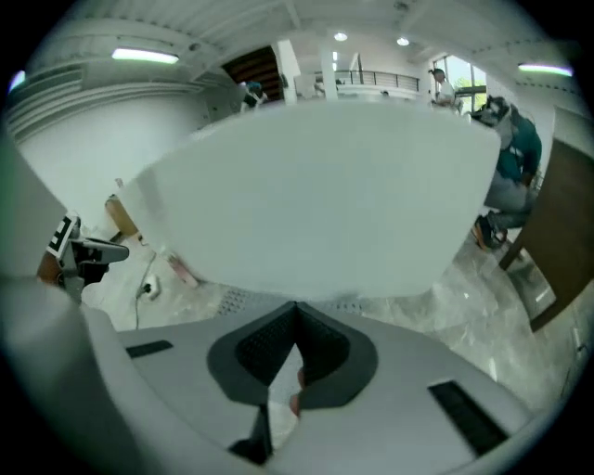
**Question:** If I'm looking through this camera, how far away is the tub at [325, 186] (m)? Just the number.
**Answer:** 0.293

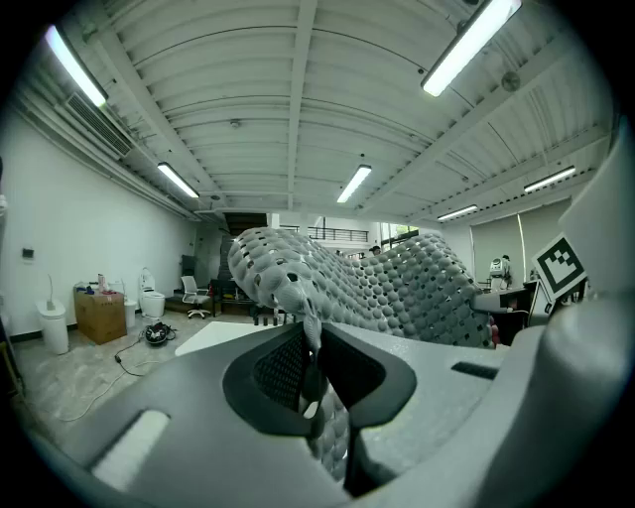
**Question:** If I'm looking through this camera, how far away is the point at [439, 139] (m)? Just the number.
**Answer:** 1.373

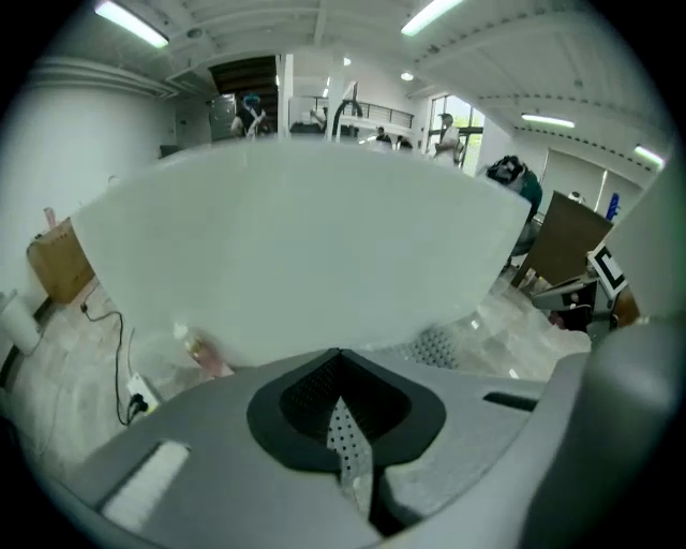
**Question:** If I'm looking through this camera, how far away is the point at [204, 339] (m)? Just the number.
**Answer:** 0.353

